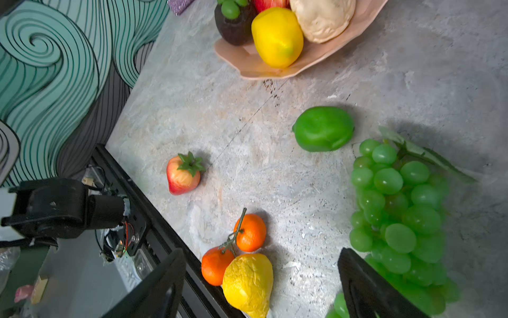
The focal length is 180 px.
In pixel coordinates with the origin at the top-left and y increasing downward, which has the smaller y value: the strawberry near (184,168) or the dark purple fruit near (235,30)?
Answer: The dark purple fruit.
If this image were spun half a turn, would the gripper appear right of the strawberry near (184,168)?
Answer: No.
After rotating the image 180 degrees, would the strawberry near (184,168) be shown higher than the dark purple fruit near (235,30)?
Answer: Yes.
